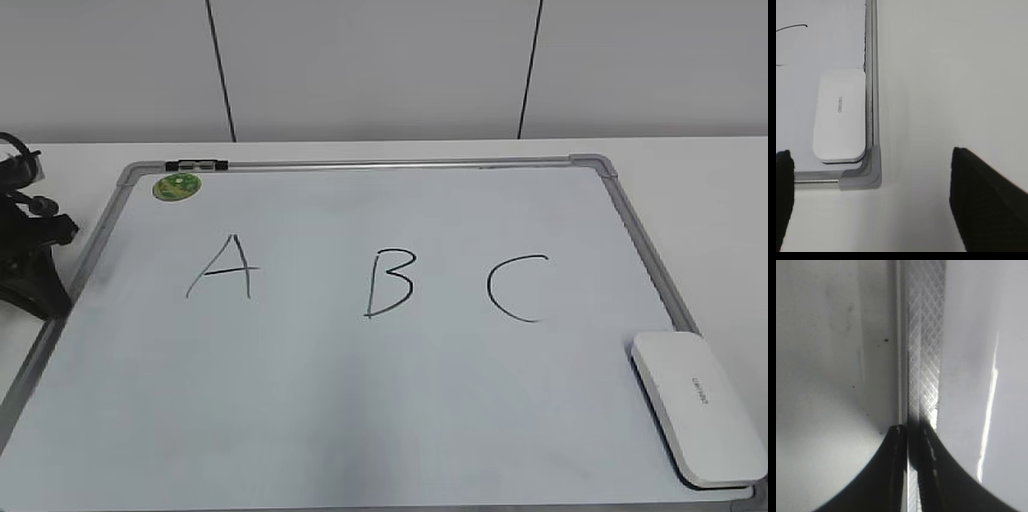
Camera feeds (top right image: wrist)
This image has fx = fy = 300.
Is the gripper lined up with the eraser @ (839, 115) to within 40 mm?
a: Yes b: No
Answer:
b: No
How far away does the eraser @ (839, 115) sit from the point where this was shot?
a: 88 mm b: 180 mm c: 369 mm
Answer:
c: 369 mm
